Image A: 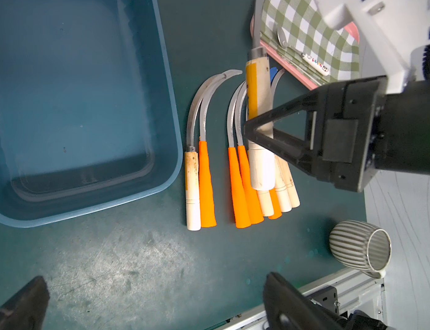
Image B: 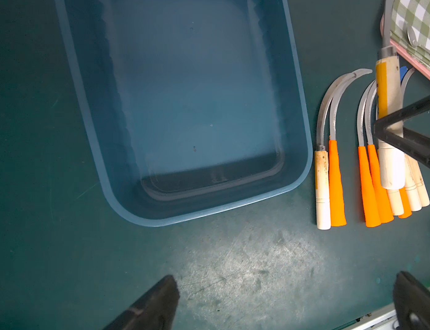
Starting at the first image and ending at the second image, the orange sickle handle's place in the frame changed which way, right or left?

right

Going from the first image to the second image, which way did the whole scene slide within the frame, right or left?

right

